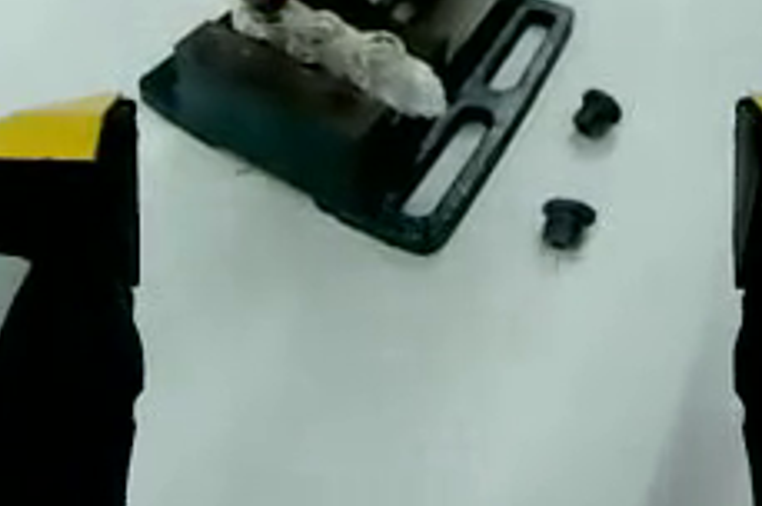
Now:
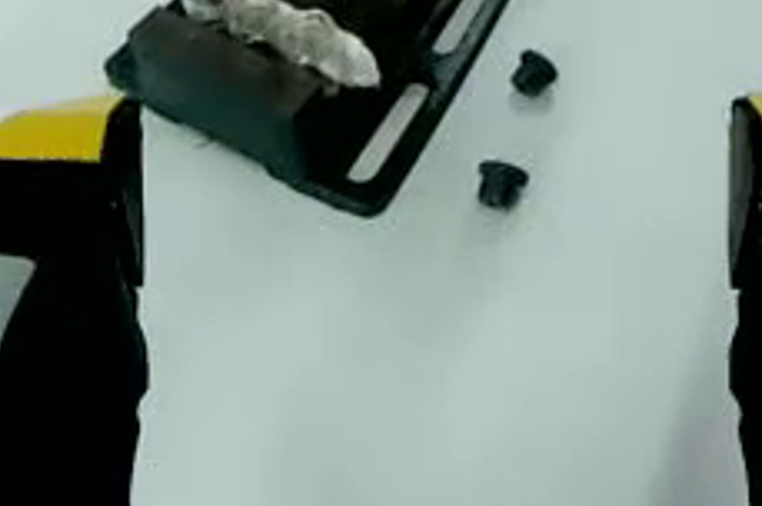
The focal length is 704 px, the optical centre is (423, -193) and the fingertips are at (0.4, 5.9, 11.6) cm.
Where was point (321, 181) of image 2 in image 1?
[374, 215]
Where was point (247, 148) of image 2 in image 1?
[295, 177]
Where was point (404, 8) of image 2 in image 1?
[464, 43]
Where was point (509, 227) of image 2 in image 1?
[574, 266]
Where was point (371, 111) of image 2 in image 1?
[428, 145]
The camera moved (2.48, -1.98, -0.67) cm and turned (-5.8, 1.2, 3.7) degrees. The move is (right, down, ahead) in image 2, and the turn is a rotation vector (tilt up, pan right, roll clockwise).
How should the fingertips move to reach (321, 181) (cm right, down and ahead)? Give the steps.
Match in image 1: (374, 215)
Lens distortion: too large to triangulate
Estimated depth ≈ 22.9 cm
Right of the camera ≈ -3.7 cm
Down from the camera ≈ 13.7 cm
Offset = (right, down, depth) - fingertips = (-3.7, 13.7, 22.9) - (0.4, 5.9, 11.6) = (-4.1, 7.8, 11.3) cm
Between the fingers? no
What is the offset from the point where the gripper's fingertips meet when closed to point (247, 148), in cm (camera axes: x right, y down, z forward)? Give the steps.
Match in image 1: (295, 177)
Lens distortion: too large to triangulate
Estimated depth ≈ 23.6 cm
Right of the camera ≈ -6.6 cm
Down from the camera ≈ 12.8 cm
Offset = (right, down, depth) - fingertips = (-6.6, 12.8, 23.6) - (0.4, 5.9, 11.6) = (-7.0, 6.9, 12.0) cm
Between the fingers? no
